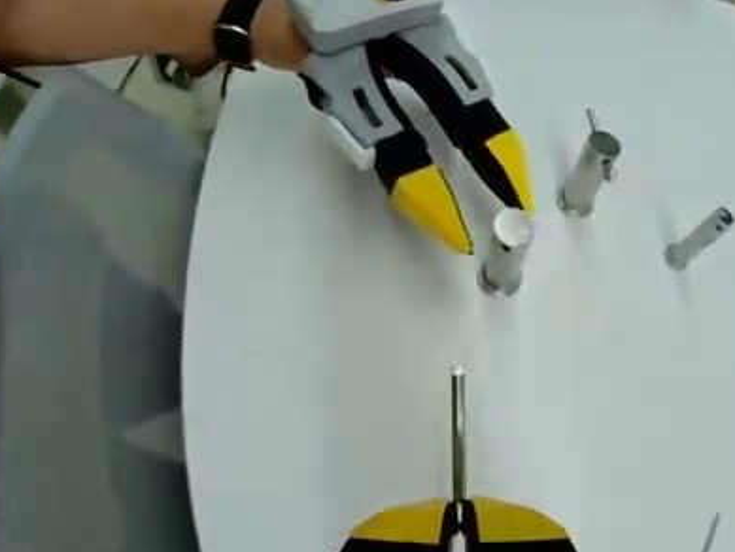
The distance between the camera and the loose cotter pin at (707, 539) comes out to 14 centimetres.
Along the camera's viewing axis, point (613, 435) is 18 centimetres out.
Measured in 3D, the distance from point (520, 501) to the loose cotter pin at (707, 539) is 14 centimetres.
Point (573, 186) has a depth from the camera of 21 centimetres.
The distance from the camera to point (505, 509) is 9 centimetres.
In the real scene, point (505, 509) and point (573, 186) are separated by 19 centimetres, point to point.
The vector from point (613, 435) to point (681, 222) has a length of 16 centimetres.
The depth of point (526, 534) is 7 centimetres.
